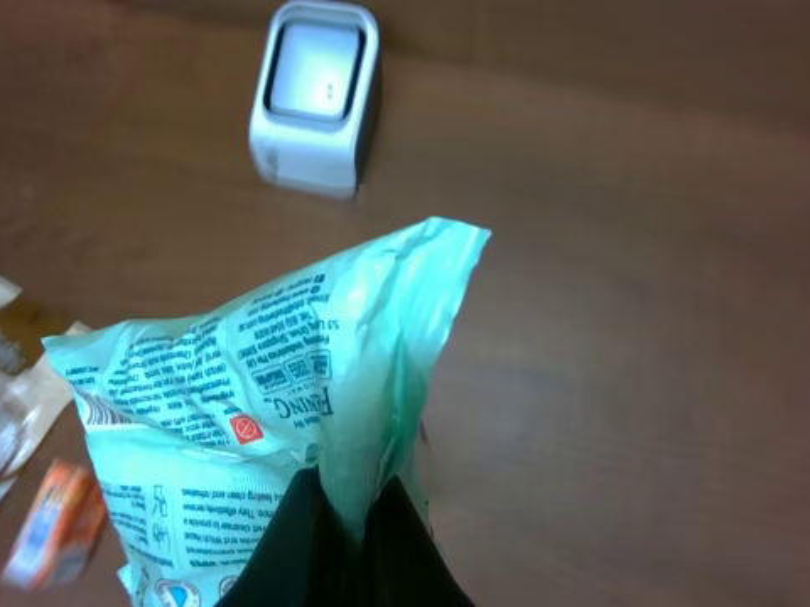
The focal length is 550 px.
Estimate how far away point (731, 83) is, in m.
0.455
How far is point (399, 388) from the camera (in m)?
0.098
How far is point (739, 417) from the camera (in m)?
0.376
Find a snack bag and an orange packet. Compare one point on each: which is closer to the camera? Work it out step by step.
Snack bag: at (265, 388), depth ≈ 10.3 cm
Orange packet: at (66, 516), depth ≈ 36.7 cm
Comparison: 10.3 < 36.7
Closer: snack bag
